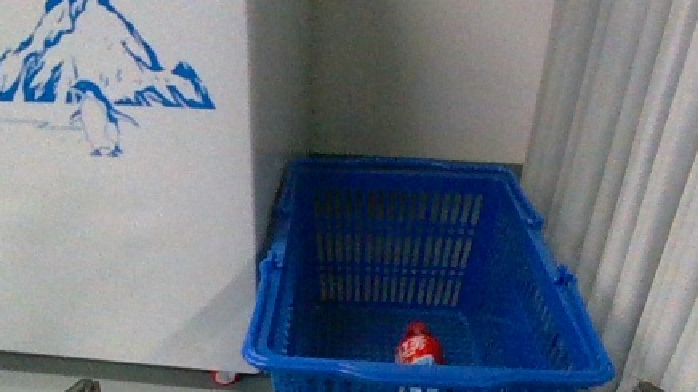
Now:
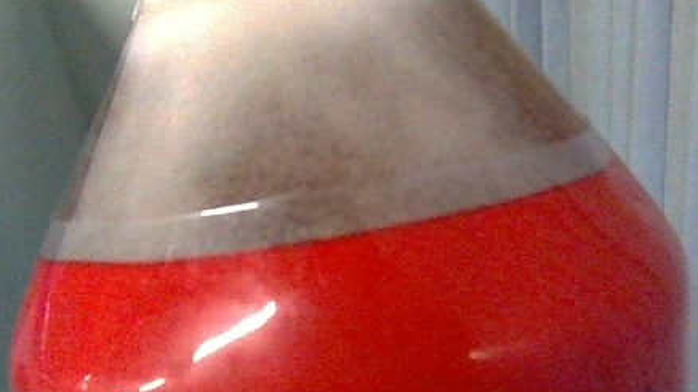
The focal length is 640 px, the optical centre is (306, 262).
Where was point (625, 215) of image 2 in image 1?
out of view
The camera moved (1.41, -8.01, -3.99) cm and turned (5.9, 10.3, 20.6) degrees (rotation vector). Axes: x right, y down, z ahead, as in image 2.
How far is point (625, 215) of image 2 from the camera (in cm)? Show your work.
Match in image 1: out of view, so can't triangulate
Depth: about 7.5 cm
